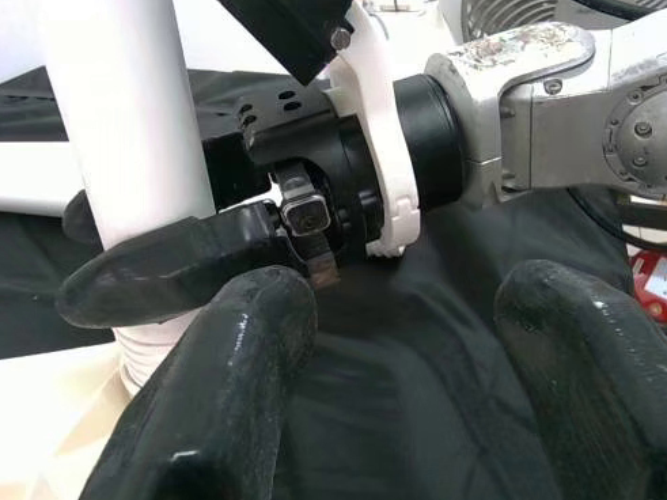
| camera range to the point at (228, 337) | 7.1 cm |
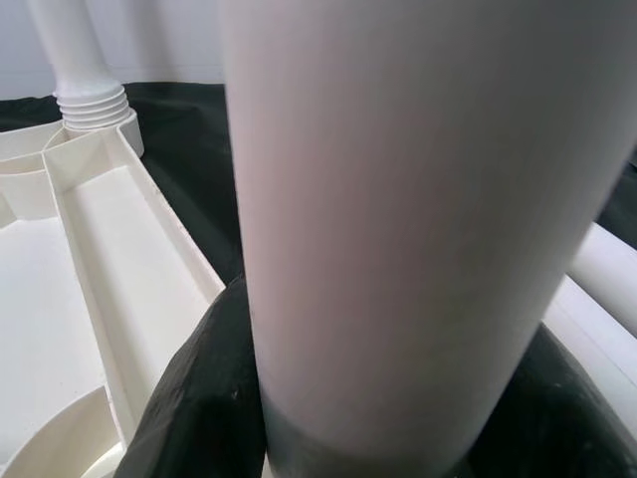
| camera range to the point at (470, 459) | 6.4 cm |
